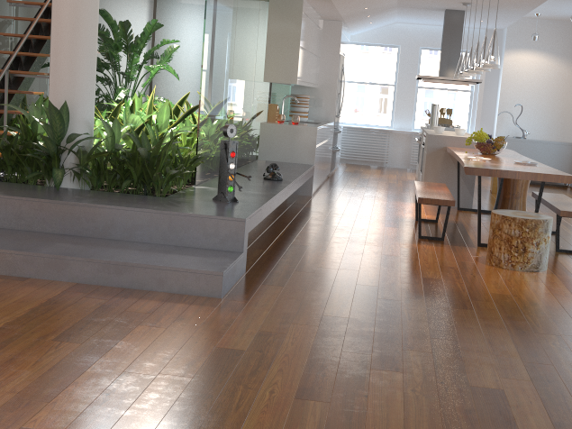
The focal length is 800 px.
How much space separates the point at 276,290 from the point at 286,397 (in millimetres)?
1686

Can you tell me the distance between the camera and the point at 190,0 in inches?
391

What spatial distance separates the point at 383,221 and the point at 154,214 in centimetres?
327

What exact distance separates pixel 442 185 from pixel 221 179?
3023mm

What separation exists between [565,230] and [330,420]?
5.95 metres

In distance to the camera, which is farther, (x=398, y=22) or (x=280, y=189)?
(x=398, y=22)

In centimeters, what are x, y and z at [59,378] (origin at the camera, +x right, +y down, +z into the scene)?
(-89, 65, 318)

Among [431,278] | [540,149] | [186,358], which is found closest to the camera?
[186,358]

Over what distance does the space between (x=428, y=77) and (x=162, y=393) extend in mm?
8751

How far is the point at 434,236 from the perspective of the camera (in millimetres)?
7208

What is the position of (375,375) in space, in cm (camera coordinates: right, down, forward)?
(39, 70, 348)

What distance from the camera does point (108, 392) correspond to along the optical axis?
3.08 meters

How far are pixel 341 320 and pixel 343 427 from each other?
1.40m

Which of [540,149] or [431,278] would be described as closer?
[431,278]

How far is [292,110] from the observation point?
11015 mm

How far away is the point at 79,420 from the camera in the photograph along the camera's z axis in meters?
2.81

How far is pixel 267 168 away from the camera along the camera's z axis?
24.1 feet

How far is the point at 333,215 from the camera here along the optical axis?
7.99 m

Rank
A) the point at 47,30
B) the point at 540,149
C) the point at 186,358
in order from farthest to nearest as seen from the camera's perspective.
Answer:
1. the point at 540,149
2. the point at 47,30
3. the point at 186,358

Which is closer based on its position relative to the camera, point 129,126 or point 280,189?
point 129,126

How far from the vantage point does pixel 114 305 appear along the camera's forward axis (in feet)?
13.9

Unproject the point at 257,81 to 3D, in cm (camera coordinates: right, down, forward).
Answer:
(-32, -149, 893)

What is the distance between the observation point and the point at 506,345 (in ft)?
13.3
